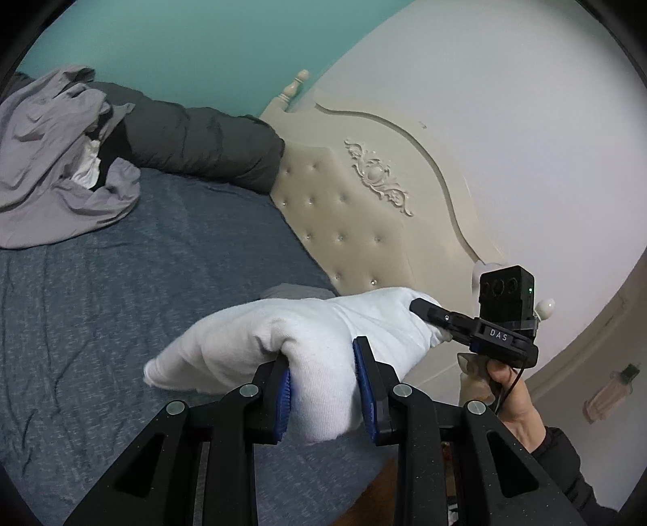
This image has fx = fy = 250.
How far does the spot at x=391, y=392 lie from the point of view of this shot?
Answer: 6.4cm
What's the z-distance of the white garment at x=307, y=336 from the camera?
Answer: 7.9cm
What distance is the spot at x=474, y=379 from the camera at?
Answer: 20.5cm
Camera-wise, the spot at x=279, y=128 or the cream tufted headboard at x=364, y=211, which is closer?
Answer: the cream tufted headboard at x=364, y=211
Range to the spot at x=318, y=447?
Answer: 39.6cm
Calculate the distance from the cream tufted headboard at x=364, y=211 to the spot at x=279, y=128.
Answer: 57.3cm
